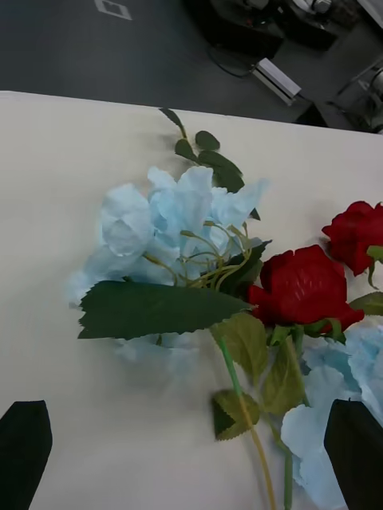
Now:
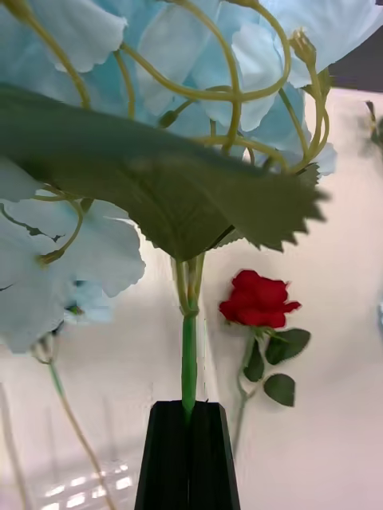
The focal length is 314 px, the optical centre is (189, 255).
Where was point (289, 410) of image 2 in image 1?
out of view
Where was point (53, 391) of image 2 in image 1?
out of view
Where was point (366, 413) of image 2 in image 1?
out of view
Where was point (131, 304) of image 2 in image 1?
out of view
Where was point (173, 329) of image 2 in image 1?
out of view
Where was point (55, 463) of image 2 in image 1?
out of view
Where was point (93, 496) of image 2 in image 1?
out of view
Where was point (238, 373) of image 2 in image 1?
out of view
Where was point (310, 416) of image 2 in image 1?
out of view
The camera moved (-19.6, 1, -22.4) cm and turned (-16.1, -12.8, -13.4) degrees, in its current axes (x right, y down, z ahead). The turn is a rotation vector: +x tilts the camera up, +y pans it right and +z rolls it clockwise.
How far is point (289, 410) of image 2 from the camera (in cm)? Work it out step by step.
In image 1: out of view, so can't triangulate
Estimated depth ≈ 40.5 cm
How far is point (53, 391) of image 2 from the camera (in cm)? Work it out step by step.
In image 1: out of view, so can't triangulate
Estimated depth ≈ 32.2 cm
